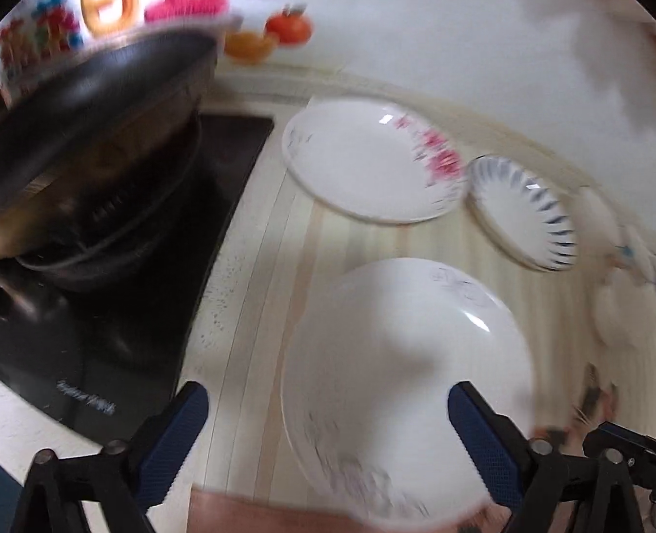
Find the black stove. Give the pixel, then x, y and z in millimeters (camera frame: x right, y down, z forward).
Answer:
(129, 316), at (-157, 36, 194)

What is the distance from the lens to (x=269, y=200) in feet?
0.89

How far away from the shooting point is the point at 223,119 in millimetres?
325

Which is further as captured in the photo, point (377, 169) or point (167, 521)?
point (377, 169)

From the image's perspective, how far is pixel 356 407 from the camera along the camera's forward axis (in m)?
0.19

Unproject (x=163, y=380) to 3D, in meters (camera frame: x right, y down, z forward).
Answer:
(-0.118, 0.079, 0.178)

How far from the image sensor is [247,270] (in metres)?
0.23

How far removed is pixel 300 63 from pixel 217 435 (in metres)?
0.42

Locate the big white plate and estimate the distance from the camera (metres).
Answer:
(405, 384), 0.207 metres

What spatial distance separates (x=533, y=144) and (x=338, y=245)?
0.38m

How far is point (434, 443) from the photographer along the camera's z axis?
0.610ft

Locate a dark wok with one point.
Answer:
[76,126]

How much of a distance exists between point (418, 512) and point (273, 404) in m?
0.14

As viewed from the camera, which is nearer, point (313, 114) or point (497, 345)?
point (497, 345)

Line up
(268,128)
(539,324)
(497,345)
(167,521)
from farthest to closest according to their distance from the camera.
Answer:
(268,128)
(539,324)
(497,345)
(167,521)

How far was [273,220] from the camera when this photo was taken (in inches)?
10.27

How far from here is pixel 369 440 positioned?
0.18m

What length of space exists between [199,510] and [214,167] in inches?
12.04

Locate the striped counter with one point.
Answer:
[246,335]

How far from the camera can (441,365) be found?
8.54 inches

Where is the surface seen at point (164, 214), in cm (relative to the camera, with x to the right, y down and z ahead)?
(-14.9, -5.0, 24.2)
